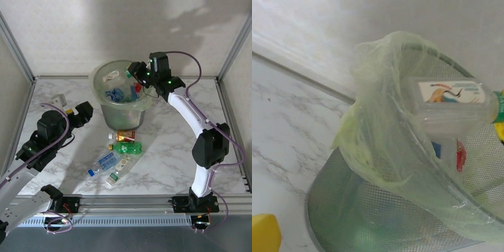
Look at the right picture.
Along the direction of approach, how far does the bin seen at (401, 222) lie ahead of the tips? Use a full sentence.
For the fingertips to be even with the bin seen at (401, 222), the arm must advance 4.7 inches.
